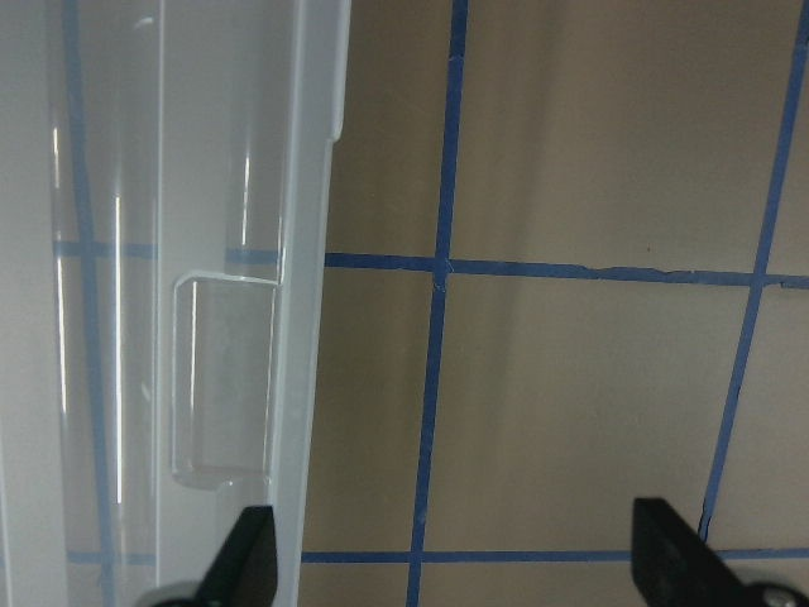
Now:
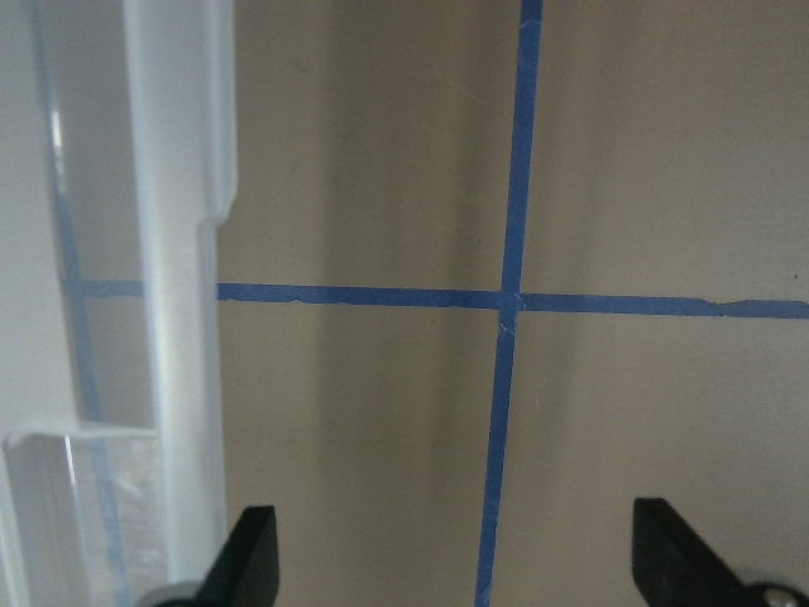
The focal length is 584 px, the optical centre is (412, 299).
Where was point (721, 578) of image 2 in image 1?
on the gripper
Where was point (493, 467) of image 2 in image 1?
[429, 402]
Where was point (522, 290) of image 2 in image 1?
[451, 256]
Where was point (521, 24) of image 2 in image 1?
[450, 58]
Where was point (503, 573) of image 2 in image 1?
[437, 496]
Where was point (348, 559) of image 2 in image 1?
[308, 487]
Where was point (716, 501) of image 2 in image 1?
[600, 429]
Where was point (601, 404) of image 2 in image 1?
[511, 349]
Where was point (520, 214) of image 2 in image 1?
[449, 198]
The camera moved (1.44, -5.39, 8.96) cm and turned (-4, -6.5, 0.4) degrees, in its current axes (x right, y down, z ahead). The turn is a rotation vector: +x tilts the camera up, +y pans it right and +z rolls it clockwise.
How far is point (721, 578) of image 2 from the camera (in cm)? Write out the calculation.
In image 1: it moves with the camera, so can't triangulate
Depth ≈ 11.0 cm
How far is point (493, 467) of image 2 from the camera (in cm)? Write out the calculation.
In image 1: (429, 402)
Lens distortion: small
Corrected for the turn = (429, 402) rotated by (4, 6.5, -0.4) degrees = (496, 361)
Shift in y = 361 − 467 = -106 px
Pixels from centre = 361 − 299 = 62 px
Depth = (focal length × move down − pixels from centre × move ahead) / shift = (584 × (-5.39) − 62 × 8.96) / (-106) = (-3147.76 − 555.52) / (-106) = -3703.28 / (-106) = 34.9 cm
